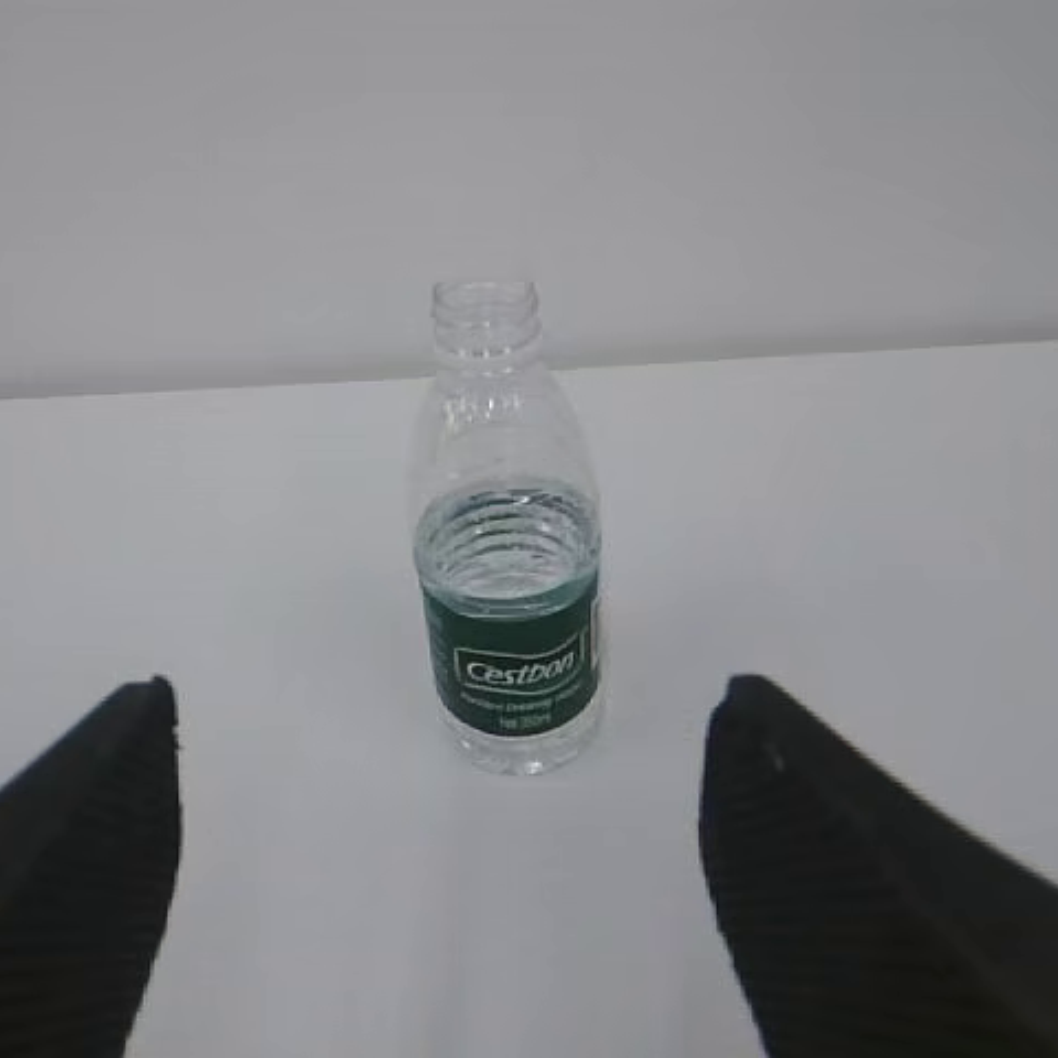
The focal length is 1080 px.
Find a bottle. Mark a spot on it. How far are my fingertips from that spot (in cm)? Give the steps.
Where the fingertips would meet: pixel (431, 716), depth ≈ 12.1 cm
Bottle: pixel (508, 563), depth ≈ 32.8 cm
Forward = object depth - fingertip depth = 32.8 - 12.1 = 20.7 cm
Right of the fingertips ≈ 2.1 cm
Down from the fingertips ≈ -0.3 cm
Straight-line distance = √(forward² + right² + down²) = √(20.7² + 2.1² + (-0.3)²) = 20.8 cm
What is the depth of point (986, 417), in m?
0.51
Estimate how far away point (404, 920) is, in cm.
34.1
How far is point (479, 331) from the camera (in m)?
0.29
